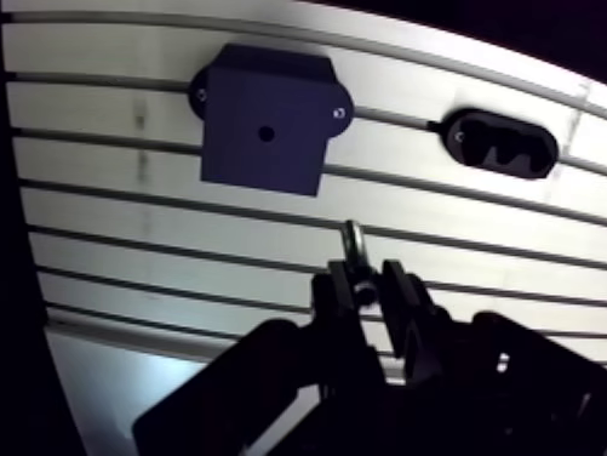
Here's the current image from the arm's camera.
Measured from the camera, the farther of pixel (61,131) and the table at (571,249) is the table at (571,249).
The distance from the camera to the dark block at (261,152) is 28cm.
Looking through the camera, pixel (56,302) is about 44cm away.
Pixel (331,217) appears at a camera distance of 38cm.
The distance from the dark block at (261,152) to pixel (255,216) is 12cm.
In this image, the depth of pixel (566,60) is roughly 31cm.
